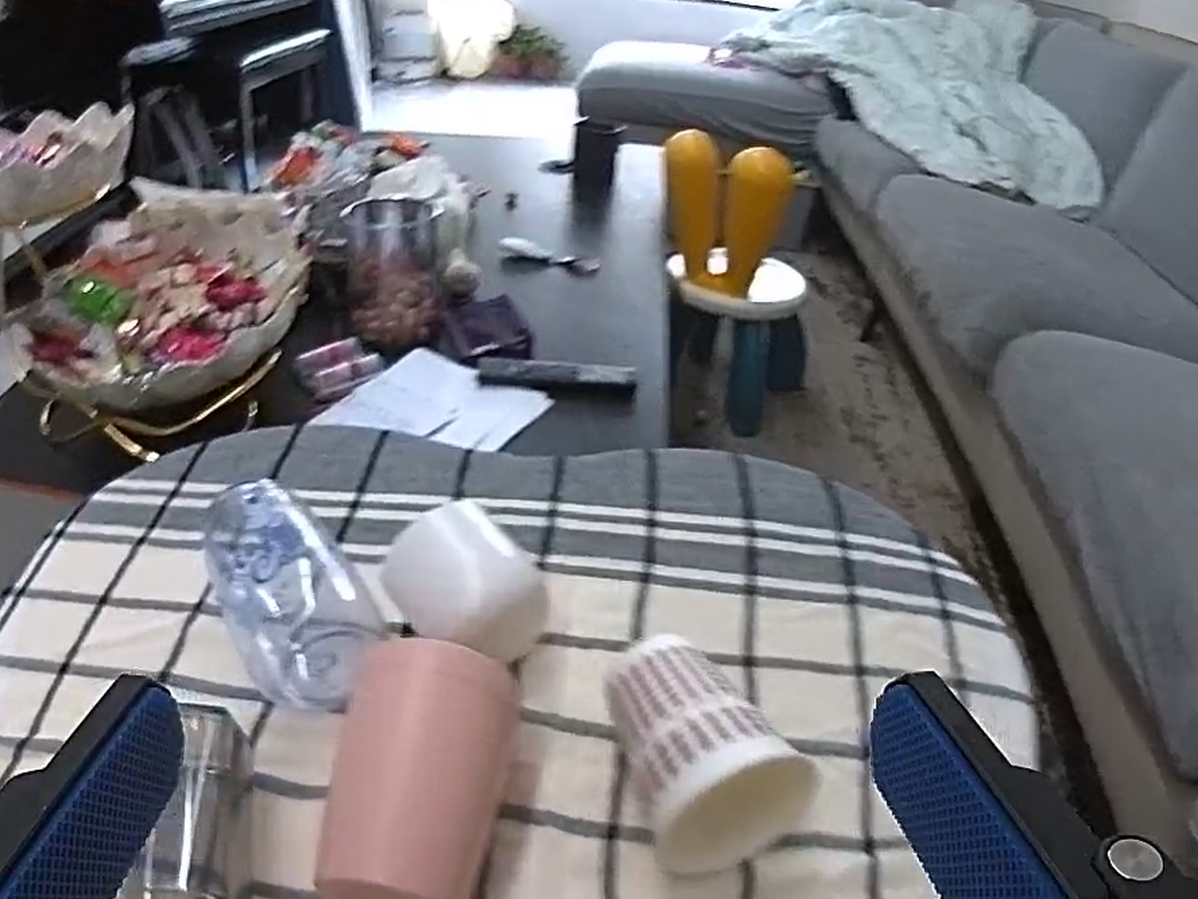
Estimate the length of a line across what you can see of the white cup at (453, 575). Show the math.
Real size: about 8.4 cm
Endpoints: (408, 528), (528, 652)
Size in pixels = sqrt((528 - 408)^2 + (652 - 528)^2) = 173 px
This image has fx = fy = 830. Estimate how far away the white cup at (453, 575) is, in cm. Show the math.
Depth = focal length * real size / size in pixels = 830 * 8.4 / 173 = 40.3 cm
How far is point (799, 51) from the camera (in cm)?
221.9
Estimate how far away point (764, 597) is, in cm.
45.3
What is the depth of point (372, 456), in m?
0.55
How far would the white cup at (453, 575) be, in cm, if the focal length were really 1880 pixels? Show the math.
Depth = focal length * real size / size in pixels = 1880 * 8.4 / 173 = 91.3 cm
